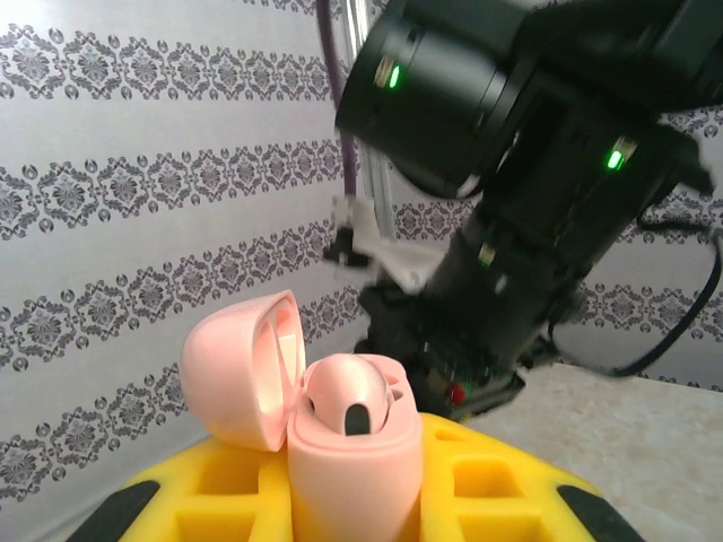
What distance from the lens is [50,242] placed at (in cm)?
47.1

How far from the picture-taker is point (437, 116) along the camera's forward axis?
161mm

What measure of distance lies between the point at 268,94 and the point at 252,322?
26.67 inches

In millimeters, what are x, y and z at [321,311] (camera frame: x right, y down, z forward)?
(-57, 64, 789)

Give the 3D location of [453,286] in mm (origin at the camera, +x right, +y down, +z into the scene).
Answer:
(44, 5, 196)

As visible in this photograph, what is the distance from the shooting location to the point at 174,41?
559 millimetres

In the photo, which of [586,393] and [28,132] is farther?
[586,393]

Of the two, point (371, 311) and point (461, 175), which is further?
point (371, 311)

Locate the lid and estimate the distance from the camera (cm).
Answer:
(243, 366), 6.4 cm

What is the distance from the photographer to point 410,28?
0.159 m

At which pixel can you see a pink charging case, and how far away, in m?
[351, 475], 0.058 m

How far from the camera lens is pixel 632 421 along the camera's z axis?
0.508 m

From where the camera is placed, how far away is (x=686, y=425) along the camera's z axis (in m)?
0.489

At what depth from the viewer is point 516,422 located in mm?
537

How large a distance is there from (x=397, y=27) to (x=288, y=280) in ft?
1.941

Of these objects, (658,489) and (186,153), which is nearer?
(658,489)

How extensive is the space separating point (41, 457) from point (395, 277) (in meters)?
0.471

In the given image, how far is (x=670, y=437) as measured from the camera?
0.475 m

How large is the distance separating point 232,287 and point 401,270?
449 mm

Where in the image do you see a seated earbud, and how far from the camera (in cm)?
(351,398), 6.5 cm
